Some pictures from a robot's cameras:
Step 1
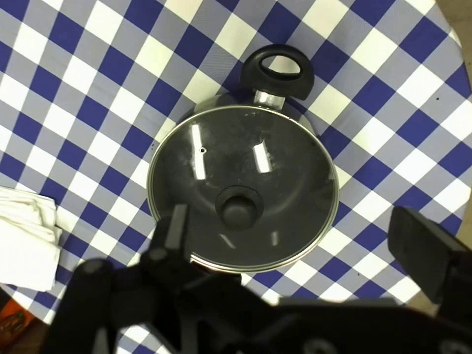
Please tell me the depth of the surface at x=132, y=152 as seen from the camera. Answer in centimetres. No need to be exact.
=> 57 centimetres.
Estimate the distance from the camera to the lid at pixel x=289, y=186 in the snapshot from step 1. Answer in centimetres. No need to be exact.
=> 48 centimetres.
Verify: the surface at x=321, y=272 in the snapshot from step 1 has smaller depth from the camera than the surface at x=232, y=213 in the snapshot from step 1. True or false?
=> False.
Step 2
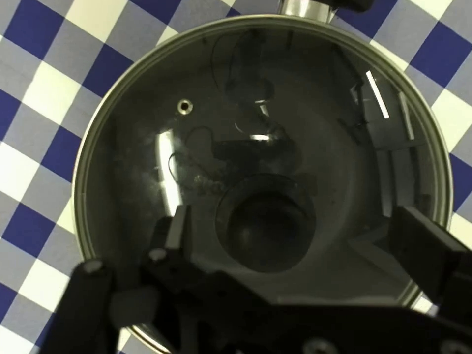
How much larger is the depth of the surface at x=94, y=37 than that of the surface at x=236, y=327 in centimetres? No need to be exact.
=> 24 centimetres.
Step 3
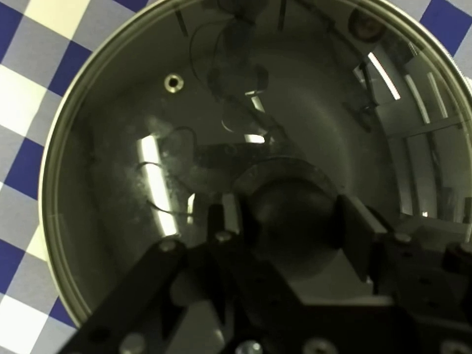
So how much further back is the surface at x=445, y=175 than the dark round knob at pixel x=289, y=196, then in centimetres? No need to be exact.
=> 6 centimetres.
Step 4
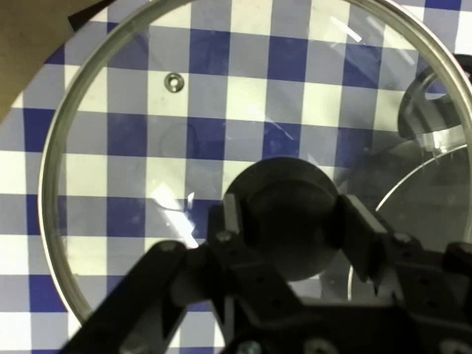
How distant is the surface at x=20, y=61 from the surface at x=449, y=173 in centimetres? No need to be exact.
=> 113 centimetres.
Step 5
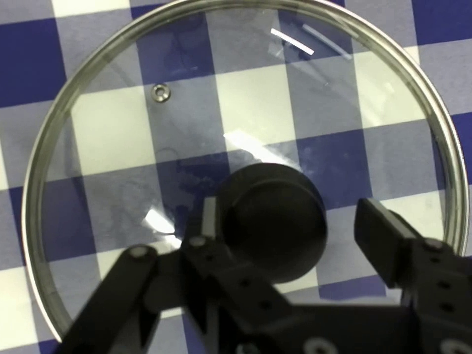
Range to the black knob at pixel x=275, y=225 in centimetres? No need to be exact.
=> 15 centimetres.
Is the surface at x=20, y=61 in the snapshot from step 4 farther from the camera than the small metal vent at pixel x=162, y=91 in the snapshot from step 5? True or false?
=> True.
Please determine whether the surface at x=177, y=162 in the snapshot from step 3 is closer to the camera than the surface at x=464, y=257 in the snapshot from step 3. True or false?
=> False.
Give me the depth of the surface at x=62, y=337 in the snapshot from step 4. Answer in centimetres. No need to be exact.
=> 39 centimetres.
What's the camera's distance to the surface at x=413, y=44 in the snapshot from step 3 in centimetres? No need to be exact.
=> 20 centimetres.
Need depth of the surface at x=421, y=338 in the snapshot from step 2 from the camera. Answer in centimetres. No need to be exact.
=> 8 centimetres.
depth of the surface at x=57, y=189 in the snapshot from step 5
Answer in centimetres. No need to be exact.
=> 20 centimetres.
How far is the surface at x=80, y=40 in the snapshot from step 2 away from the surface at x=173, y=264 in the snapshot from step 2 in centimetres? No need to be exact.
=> 28 centimetres.
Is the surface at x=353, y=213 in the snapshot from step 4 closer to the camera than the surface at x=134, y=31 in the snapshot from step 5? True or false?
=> True.
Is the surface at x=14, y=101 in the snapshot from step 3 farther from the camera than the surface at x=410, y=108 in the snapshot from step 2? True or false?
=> True.
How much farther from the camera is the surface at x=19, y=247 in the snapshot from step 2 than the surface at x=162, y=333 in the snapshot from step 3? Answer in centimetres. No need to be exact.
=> 25 centimetres.
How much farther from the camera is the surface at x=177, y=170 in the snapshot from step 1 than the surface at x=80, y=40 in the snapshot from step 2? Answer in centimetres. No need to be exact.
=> 16 centimetres.
